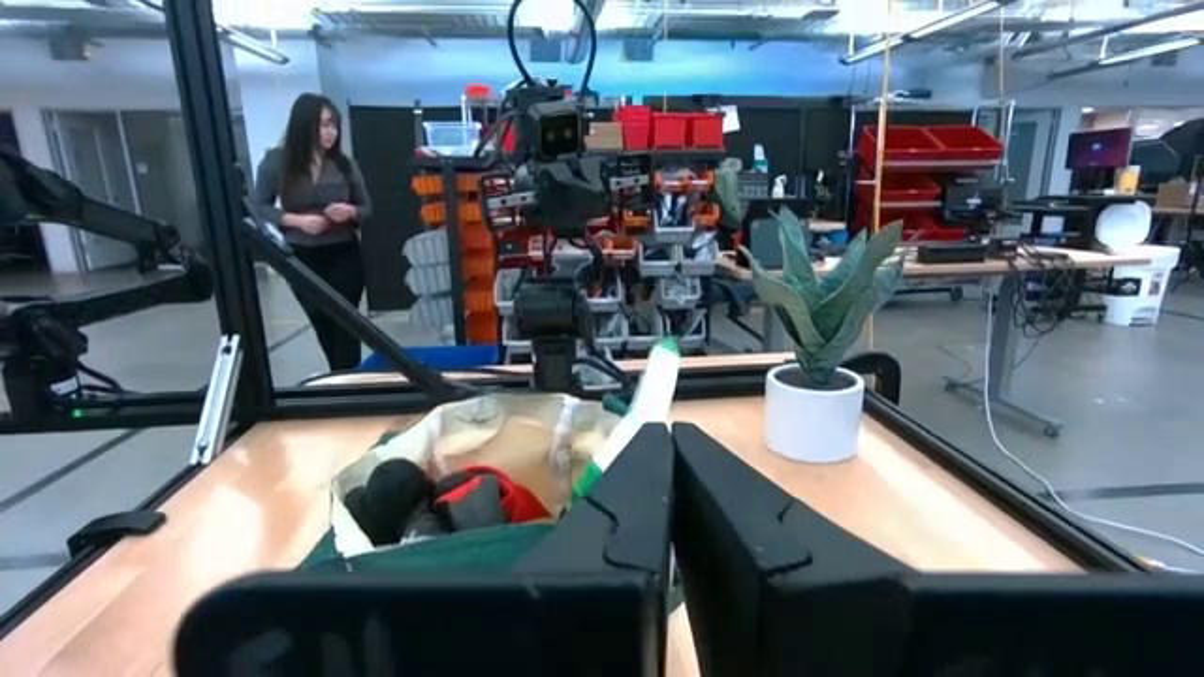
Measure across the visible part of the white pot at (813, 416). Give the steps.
Actual size ≈ 9.3 cm
Edge pixels: (763, 409), (861, 417)
Size in the image = √((861 − 763)² + (417 − 409)²) = 98 px
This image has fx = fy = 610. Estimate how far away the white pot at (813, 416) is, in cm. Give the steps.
Distance from the camera = focal length × actual size ÷ size in the image = 610 × 9.3 ÷ 98 = 57.9 cm
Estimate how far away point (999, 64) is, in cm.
473.4
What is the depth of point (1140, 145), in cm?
455.9
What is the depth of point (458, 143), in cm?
278.5
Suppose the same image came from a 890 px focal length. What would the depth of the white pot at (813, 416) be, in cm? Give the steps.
Distance from the camera = focal length × actual size ÷ size in the image = 890 × 9.3 ÷ 98 = 84.5 cm
